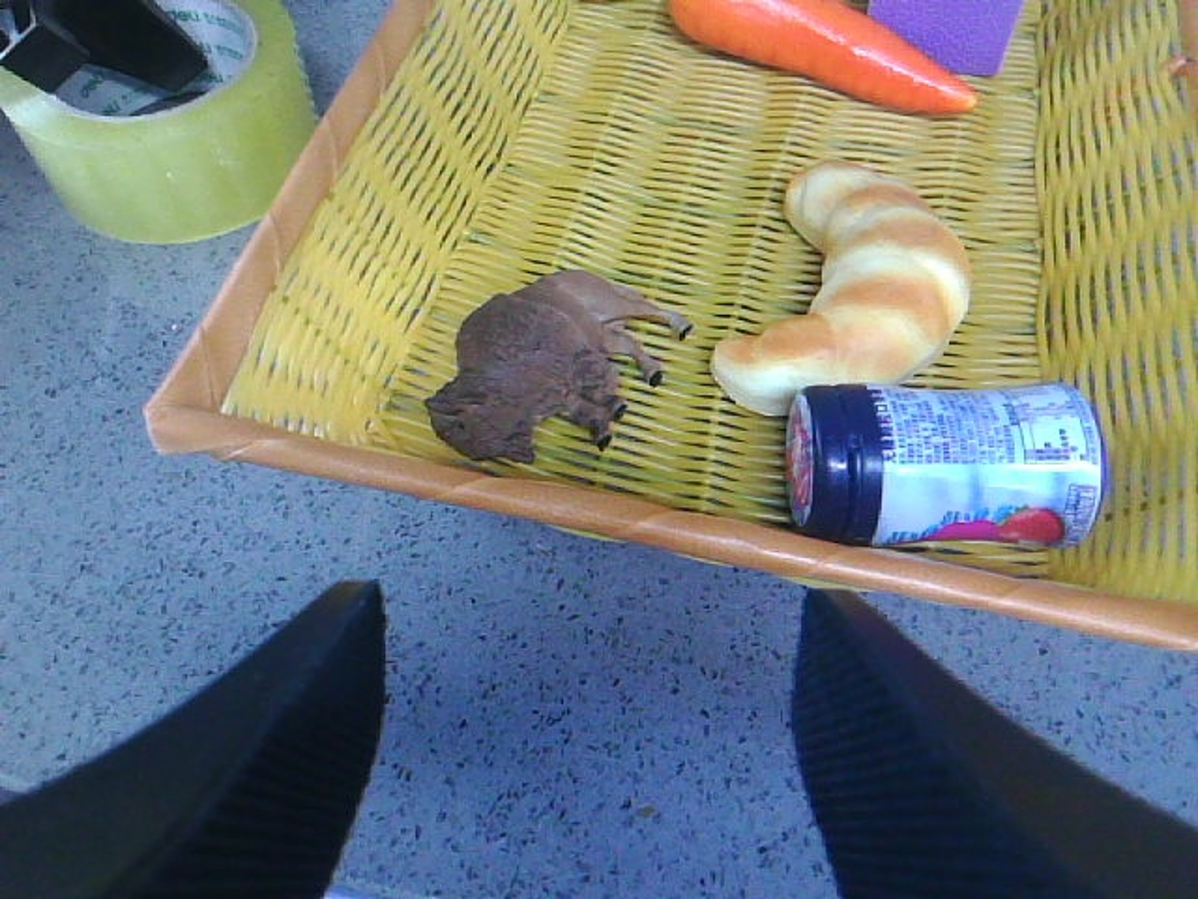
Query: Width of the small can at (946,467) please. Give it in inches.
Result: Somewhere near 1.7 in.
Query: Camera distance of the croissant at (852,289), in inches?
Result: Its depth is about 11.8 in.
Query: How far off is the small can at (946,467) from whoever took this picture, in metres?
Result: 0.255 m from the camera.
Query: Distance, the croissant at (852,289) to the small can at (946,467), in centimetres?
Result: Somewhere around 7.4 cm.
